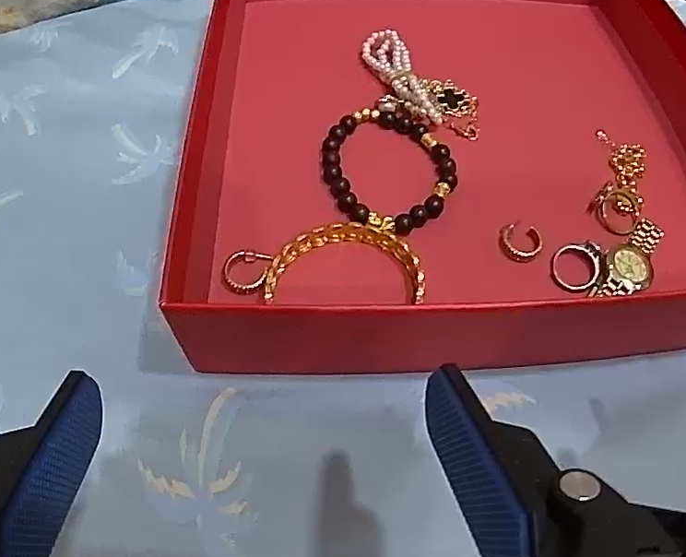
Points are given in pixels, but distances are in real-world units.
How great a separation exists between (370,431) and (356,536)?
3.6cm

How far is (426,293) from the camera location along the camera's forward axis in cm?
21.1

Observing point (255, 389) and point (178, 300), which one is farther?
point (255, 389)

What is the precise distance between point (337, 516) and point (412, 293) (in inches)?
3.38

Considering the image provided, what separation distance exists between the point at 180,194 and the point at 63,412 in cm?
9.9

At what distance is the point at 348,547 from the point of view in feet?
0.50

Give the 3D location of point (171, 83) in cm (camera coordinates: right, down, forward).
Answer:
(-9.4, -10.8, 29.1)

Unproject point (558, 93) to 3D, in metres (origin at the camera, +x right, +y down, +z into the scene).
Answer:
(0.115, -0.093, 0.271)

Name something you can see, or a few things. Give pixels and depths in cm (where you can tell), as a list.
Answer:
- gold chain bracelet (348,253)
- dark bead bracelet (389,174)
- gold watch (624,266): 21.0 cm
- shallow red box (481,336): 16.7 cm

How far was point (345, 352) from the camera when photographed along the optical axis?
6.83 inches

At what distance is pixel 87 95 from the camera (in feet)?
0.94

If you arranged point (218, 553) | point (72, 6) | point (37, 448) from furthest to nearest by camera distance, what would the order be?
1. point (72, 6)
2. point (218, 553)
3. point (37, 448)

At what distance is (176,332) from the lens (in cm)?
16.3

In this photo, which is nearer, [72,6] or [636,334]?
[636,334]

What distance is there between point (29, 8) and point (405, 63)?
12.52 inches

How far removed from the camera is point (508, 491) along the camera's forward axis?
79 millimetres

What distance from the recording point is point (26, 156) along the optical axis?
25.6cm

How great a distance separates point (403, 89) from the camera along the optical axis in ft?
0.83
